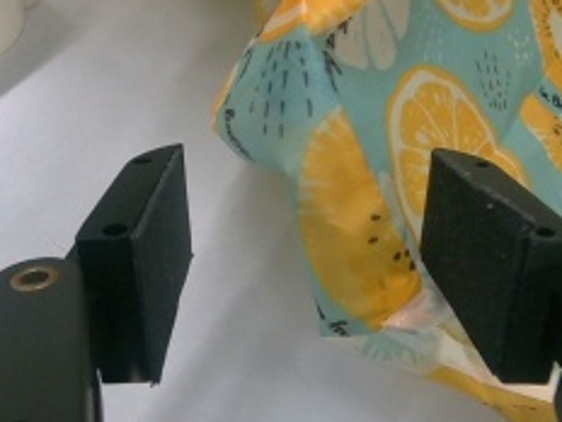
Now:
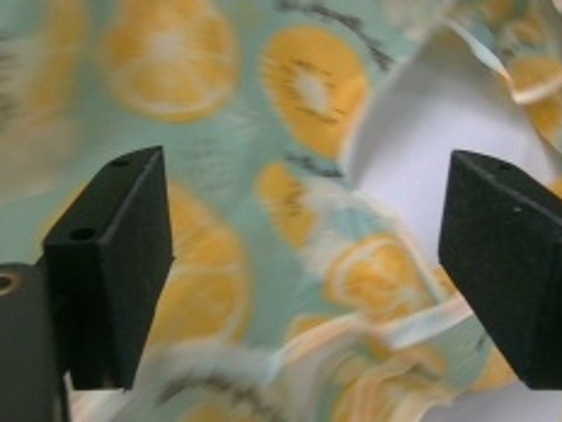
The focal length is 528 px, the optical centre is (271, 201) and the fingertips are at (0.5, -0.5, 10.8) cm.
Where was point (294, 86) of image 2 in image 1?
[548, 22]
